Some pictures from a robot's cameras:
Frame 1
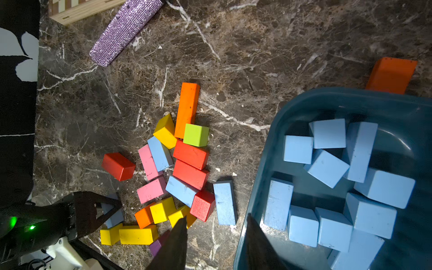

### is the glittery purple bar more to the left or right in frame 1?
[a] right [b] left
[b] left

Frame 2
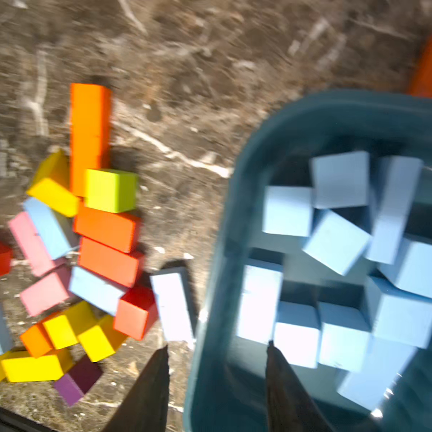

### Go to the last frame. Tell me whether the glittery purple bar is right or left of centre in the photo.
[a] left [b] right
[a] left

